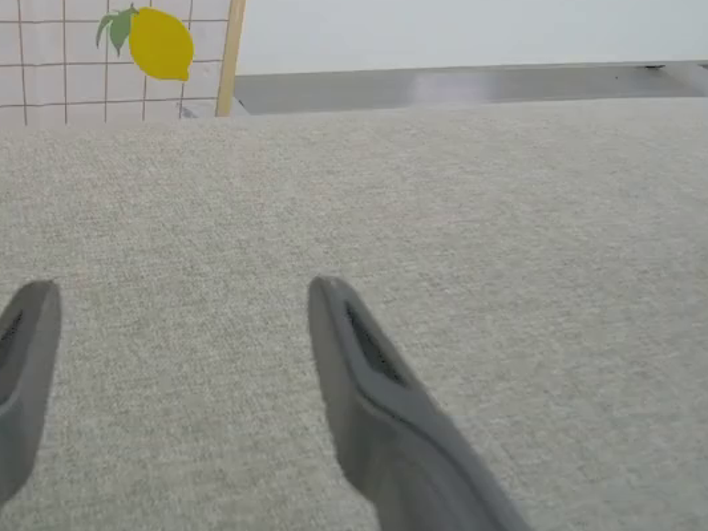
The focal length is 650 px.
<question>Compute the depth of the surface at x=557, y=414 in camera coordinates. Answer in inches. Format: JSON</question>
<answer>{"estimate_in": 7.3}</answer>
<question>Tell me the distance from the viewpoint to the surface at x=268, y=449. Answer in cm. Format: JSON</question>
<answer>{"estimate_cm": 14.9}</answer>
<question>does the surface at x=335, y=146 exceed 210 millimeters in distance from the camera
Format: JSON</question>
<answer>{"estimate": true}</answer>
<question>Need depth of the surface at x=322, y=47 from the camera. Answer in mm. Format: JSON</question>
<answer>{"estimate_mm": 1082}</answer>
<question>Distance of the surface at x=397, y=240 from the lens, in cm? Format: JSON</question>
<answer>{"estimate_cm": 23.3}</answer>
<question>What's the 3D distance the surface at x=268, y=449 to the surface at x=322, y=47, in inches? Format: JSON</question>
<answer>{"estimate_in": 39.9}</answer>
